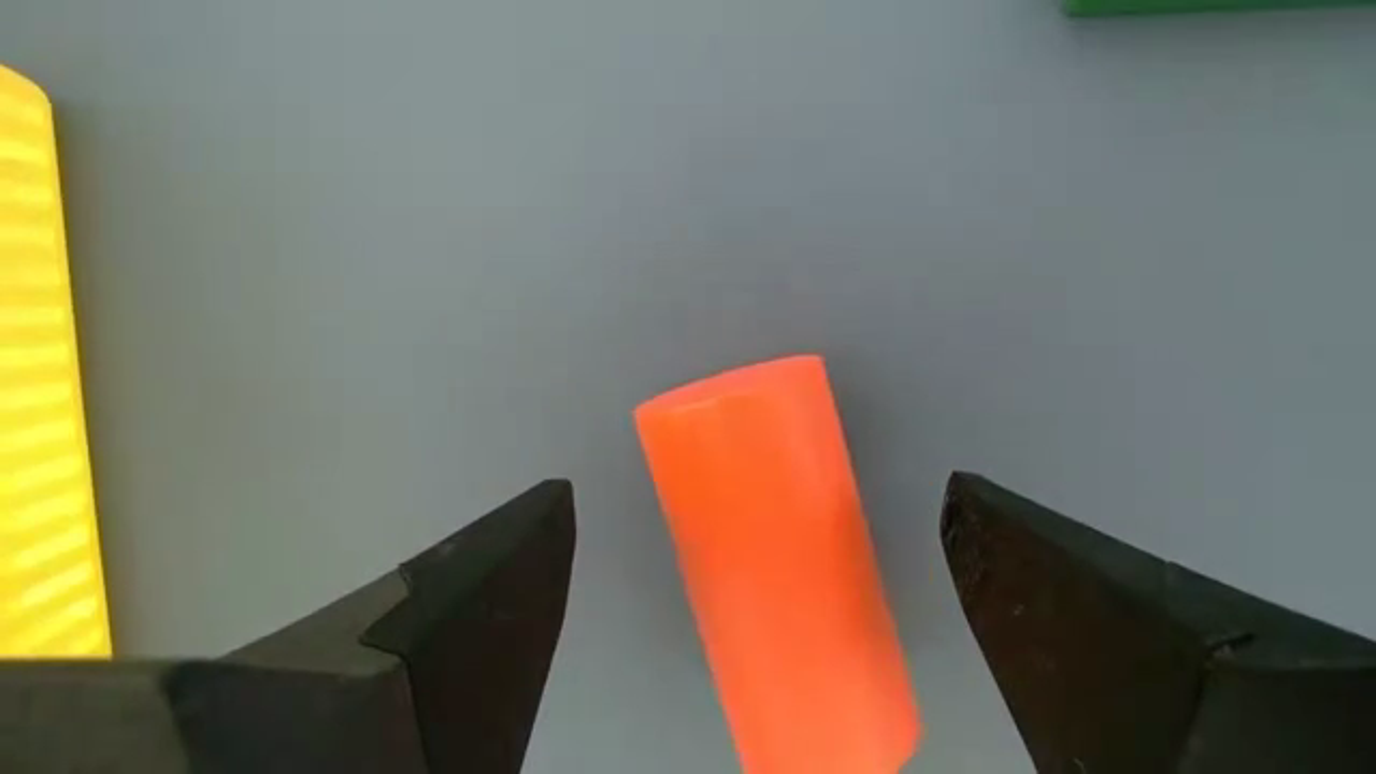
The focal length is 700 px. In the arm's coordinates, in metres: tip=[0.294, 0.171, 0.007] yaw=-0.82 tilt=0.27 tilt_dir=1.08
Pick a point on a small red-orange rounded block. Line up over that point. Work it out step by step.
Small red-orange rounded block: at (779, 564)
Spot straight below the gripper: (758, 514)
Offset right in the picture: about 0.004 m
Offset up in the picture: about -0.005 m
Picture right, in the arm's axes = (cos(yaw), sin(yaw)) = (cos(-0.82), sin(-0.82)) = (0.682, -0.731)
Picture up, in the arm's axes = (-sin(yaw), cos(yaw)) = (0.731, 0.682)
Move = offset right * picture right + offset up * picture up = 0.004 * (0.682, -0.731) + (-0.005) * (0.731, 0.682) = (-0.001, -0.006) m
Goal = tip + move = (0.294, 0.171) + (-0.001, -0.006) = (0.293, 0.165) m
Length of the move = sqrt((-0.001)^2 + (-0.006)^2) = 0.006 m
Already lined up (within 0.02 m)? 0.006 < 0.02, so yes
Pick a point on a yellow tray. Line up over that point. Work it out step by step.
Yellow tray: at (48, 366)
Spot straight below the gripper: (758, 514)
Offset right in the picture: about -0.133 m
Offset up in the picture: about 0.023 m
Picture right, in the arm's axes = (cos(yaw), sin(yaw)) = (cos(-0.82), sin(-0.82)) = (0.682, -0.731)
Picture up, in the arm's axes = (-sin(yaw), cos(yaw)) = (0.731, 0.682)
Move = offset right * picture right + offset up * picture up = -0.133 * (0.682, -0.731) + 0.023 * (0.731, 0.682) = (-0.074, 0.113) m
Goal = tip + move = (0.294, 0.171) + (-0.074, 0.113) = (0.220, 0.284) m
Length of the move = sqrt((-0.074)^2 + 0.113^2) = 0.135 m
Already lined up (within 0.02 m)? 0.135 >= 0.02, so no
